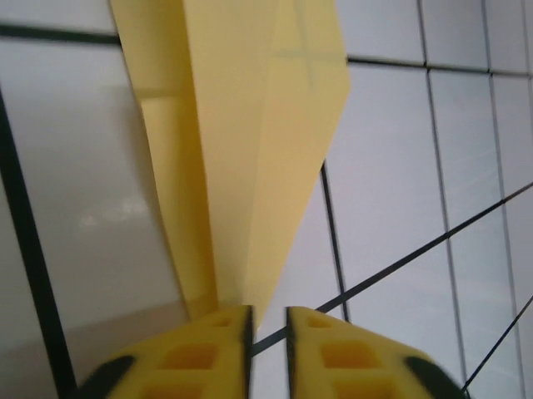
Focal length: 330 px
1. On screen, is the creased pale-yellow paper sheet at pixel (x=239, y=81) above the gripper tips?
yes
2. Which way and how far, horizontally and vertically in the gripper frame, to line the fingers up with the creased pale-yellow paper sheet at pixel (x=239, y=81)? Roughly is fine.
10 millimeters to the left; 60 millimeters up
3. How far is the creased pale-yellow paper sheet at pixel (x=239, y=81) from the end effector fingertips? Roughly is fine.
~77 millimeters
